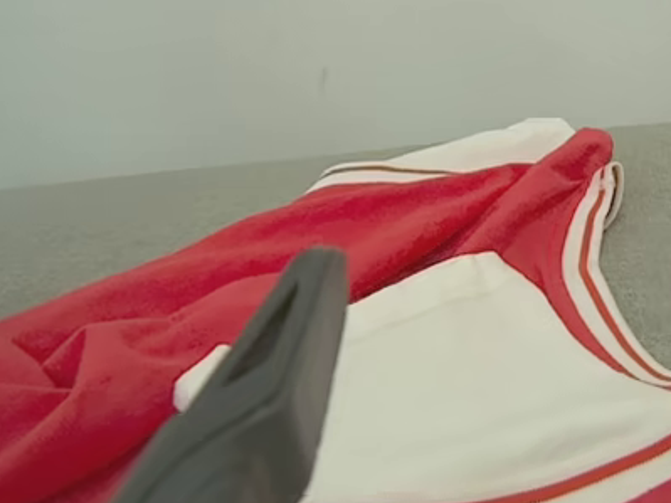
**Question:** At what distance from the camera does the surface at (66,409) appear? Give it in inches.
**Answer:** about 11 inches

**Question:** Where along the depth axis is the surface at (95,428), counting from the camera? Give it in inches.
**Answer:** about 11 inches

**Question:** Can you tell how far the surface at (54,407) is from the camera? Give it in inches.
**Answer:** about 11 inches

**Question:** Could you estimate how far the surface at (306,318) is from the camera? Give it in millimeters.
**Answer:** about 101 millimeters

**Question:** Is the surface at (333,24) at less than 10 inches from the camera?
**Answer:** no

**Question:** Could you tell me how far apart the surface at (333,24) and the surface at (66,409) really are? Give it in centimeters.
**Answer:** about 46 centimeters

